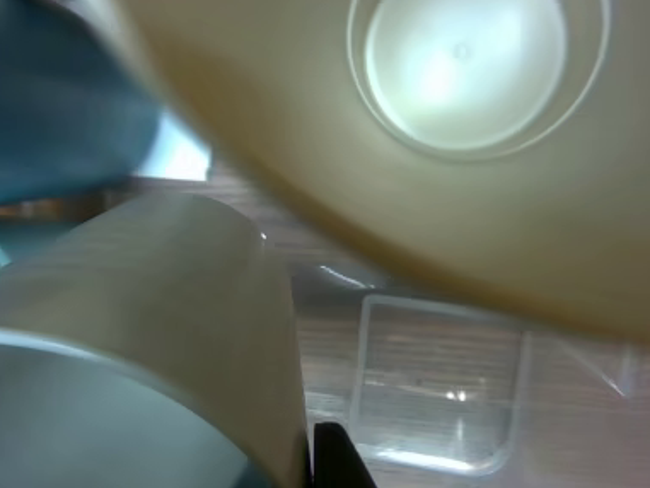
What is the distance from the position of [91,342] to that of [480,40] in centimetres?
19.8

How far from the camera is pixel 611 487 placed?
242mm

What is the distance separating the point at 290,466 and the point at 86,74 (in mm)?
155

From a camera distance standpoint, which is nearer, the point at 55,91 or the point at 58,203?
the point at 55,91

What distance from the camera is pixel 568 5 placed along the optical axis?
8.43 inches

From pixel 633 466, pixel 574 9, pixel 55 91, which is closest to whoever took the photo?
pixel 55 91

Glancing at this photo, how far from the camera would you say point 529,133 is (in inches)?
8.77

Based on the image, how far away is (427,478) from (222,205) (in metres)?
0.16

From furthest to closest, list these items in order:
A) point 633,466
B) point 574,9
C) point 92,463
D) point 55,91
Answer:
point 633,466, point 574,9, point 55,91, point 92,463

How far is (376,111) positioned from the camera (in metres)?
0.23

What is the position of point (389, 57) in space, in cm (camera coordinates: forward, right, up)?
(22.8, 2.6, 7.6)

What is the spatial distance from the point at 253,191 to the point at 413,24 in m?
0.10

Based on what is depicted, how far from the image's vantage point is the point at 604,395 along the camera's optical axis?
23.7cm

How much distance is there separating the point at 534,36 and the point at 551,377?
14.0cm

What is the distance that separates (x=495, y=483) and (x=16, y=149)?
0.770ft

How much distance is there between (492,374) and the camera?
244 millimetres

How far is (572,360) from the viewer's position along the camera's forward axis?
0.24 metres

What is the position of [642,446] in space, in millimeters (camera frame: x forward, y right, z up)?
(237, 134, -85)

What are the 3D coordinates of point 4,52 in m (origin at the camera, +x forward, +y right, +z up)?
(0.138, -0.082, 0.049)

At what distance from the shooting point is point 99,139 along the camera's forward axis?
0.655 feet

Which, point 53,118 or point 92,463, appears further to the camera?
point 53,118

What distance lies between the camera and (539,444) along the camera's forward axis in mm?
244

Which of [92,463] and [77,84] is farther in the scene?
[77,84]
